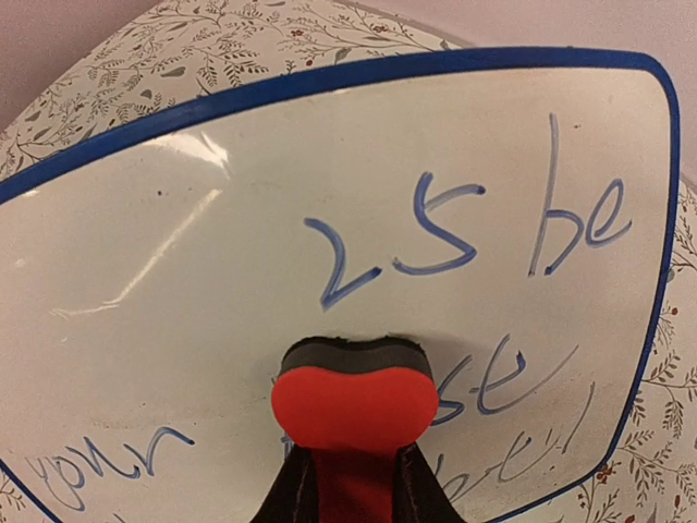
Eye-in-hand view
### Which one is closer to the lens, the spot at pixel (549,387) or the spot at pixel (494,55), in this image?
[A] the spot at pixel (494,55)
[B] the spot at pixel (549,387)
[A] the spot at pixel (494,55)

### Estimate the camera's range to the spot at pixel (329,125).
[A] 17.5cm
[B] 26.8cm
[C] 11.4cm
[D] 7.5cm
[D] 7.5cm

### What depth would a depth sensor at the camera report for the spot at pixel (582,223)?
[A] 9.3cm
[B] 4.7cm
[A] 9.3cm

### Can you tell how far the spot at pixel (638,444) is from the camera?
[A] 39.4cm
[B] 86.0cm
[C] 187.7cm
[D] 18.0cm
[D] 18.0cm

